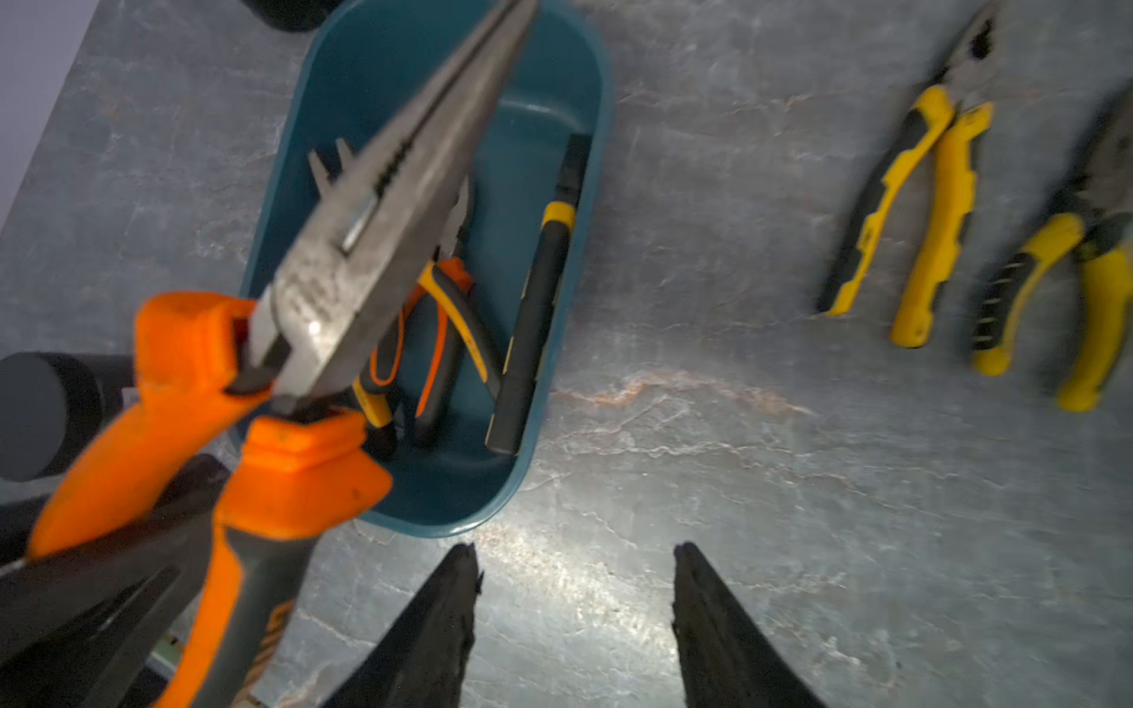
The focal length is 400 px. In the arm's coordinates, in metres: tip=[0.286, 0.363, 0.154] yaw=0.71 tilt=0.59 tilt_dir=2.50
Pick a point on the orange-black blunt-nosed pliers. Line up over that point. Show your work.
Orange-black blunt-nosed pliers: pixel (226, 352)
Spot straight below the gripper: (605, 465)
Gap right in the picture ≈ -0.059 m
Gap up in the picture ≈ 0.045 m
Picture right, in the arm's axes = (cos(yaw), sin(yaw)) = (cos(0.71), sin(0.71)) = (0.758, 0.652)
Picture up, in the arm's axes = (-sin(yaw), cos(yaw)) = (-0.652, 0.758)
Move = gap right * picture right + gap up * picture up = -0.059 * (0.758, 0.652) + 0.045 * (-0.652, 0.758) = (-0.074, -0.004) m
Goal = tip + move = (0.286, 0.363) + (-0.074, -0.004) = (0.212, 0.359) m
Length of the move = sqrt((-0.074)^2 + (-0.004)^2) = 0.074 m
Already lined up (within 0.02 m)? 0.074 >= 0.02, so no
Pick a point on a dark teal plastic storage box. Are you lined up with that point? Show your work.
Dark teal plastic storage box: pixel (383, 42)
Spot straight below the gripper: (605, 465)
Gap right in the picture ≈ -0.119 m
Gap up in the picture ≈ 0.219 m
Picture right, in the arm's axes = (cos(yaw), sin(yaw)) = (cos(0.71), sin(0.71)) = (0.758, 0.652)
Picture up, in the arm's axes = (-sin(yaw), cos(yaw)) = (-0.652, 0.758)
Move = gap right * picture right + gap up * picture up = -0.119 * (0.758, 0.652) + 0.219 * (-0.652, 0.758) = (-0.233, 0.088) m
Goal = tip + move = (0.286, 0.363) + (-0.233, 0.088) = (0.053, 0.451) m
Length of the move = sqrt((-0.233)^2 + 0.088^2) = 0.249 m
Lined up (within 0.02 m)? 0.249 >= 0.02, so no
